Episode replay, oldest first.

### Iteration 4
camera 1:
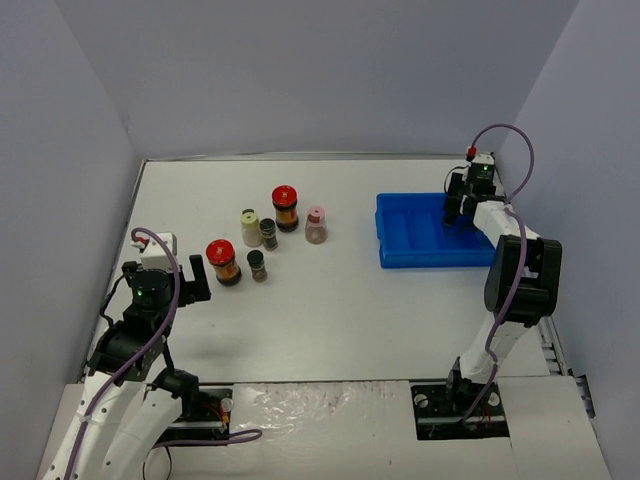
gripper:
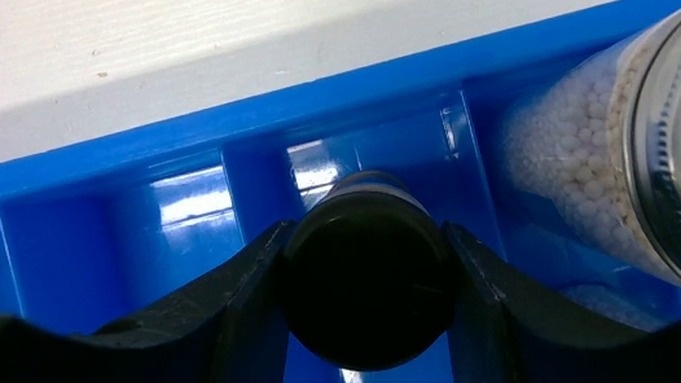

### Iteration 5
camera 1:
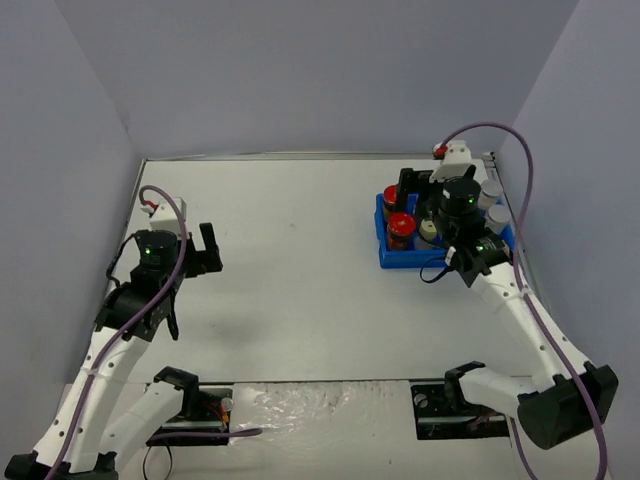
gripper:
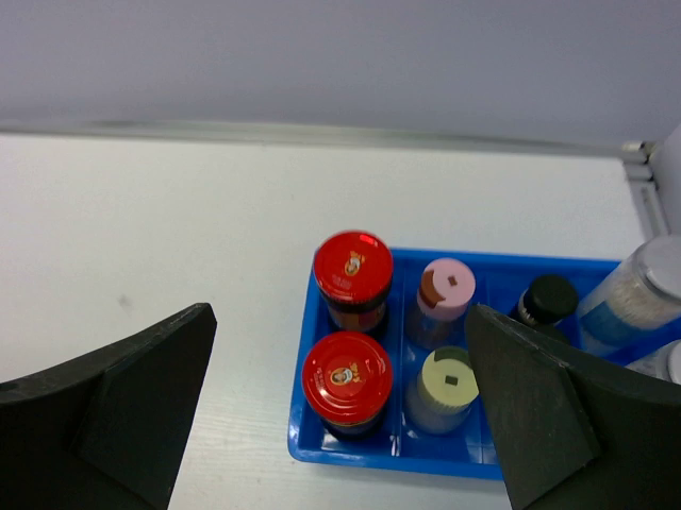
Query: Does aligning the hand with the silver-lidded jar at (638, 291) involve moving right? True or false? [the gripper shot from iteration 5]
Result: true
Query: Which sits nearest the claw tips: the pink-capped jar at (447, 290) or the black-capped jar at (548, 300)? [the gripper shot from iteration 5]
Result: the pink-capped jar
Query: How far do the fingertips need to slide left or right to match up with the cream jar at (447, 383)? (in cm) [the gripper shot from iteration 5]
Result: right by 8.4 cm
